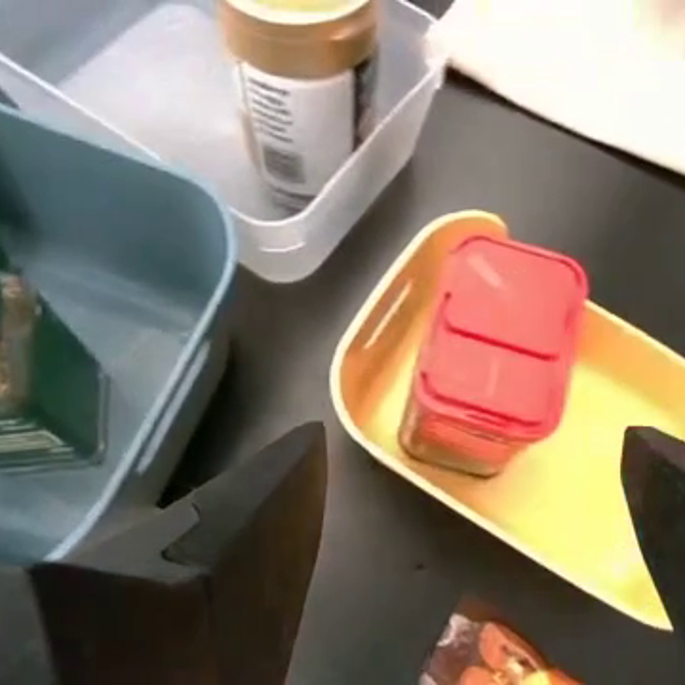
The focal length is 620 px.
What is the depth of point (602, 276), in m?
0.303
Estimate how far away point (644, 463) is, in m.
0.097
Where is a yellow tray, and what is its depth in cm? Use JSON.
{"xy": [600, 440], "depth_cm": 27.0}
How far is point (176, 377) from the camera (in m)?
0.182
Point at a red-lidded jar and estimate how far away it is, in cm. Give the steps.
Location: (495, 352)
Edges: (425, 339), (570, 377)
Apparent size = sqrt((570 - 425)^2 + (377 - 339)^2) = 150 px
True size ≈ 4.7 cm
Depth = focal length * true size / apparent size = 620 * 4.7 / 150 = 19.4 cm
